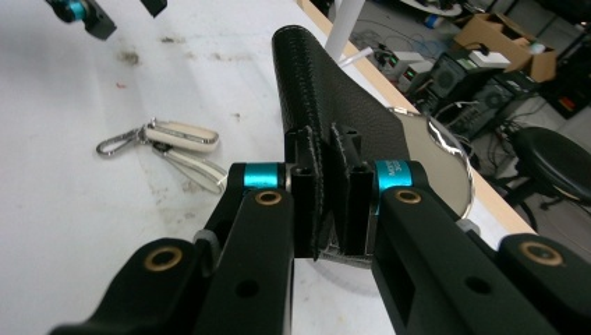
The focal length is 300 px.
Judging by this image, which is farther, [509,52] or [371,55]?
[509,52]

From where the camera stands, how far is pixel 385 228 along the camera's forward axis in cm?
7.6

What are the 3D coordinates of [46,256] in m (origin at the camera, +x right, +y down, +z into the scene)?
(-0.186, 0.067, 0.225)

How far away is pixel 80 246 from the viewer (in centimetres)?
23.5

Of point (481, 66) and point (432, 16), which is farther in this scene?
point (432, 16)

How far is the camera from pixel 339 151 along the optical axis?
0.327 feet

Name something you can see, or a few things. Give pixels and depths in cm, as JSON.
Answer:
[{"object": "black leather pouch", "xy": [328, 98], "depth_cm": 15.0}]

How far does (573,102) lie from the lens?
222.8 centimetres

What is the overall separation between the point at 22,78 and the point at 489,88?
71.09 inches

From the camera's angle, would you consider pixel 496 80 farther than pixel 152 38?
Yes

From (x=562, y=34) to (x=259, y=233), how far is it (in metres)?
3.336

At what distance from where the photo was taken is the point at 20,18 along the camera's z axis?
14.59 inches

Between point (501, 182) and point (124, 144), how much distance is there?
1.336 m

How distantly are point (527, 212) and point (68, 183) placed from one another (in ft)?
4.644

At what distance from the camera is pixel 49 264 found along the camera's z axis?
222mm

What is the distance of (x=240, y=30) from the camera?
0.495 m

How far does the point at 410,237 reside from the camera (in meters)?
0.062

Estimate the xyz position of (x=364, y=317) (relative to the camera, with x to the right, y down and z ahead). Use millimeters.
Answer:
(60, 130, 262)
